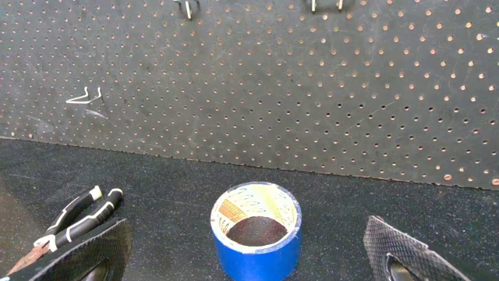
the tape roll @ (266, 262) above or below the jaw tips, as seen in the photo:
below
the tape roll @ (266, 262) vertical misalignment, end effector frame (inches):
4.8 down
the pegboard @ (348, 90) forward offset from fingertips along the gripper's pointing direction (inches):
9.4
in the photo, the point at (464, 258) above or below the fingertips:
below
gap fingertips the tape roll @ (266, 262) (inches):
5.5
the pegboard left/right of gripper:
right
